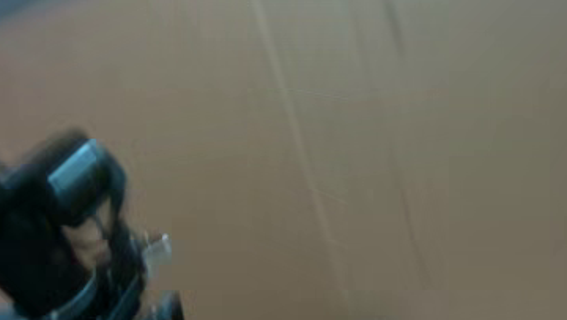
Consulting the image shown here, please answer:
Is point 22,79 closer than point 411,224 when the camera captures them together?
No

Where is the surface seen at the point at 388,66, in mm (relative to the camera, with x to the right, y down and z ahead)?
(129, -113, 615)

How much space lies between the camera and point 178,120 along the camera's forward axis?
28.99 inches

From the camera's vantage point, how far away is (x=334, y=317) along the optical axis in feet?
2.390

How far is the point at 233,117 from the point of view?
705mm

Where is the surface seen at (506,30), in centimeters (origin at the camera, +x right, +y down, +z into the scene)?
(25.3, -14.7, 55.6)

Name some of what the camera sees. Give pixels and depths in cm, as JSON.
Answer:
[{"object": "brown cardboard wall", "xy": [506, 123], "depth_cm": 58.1}]

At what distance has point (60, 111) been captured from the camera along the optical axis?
801mm

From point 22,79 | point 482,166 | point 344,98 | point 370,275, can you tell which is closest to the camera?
point 482,166

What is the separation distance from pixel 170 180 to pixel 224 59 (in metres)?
0.198

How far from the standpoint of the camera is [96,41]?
749mm

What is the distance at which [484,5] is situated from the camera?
0.559 m

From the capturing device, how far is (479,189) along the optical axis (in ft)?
2.005

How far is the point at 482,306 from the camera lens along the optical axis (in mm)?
646

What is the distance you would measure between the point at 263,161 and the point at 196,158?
0.102 metres

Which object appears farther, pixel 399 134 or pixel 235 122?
pixel 235 122

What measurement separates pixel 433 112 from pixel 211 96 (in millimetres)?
297

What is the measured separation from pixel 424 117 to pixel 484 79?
8.3 centimetres
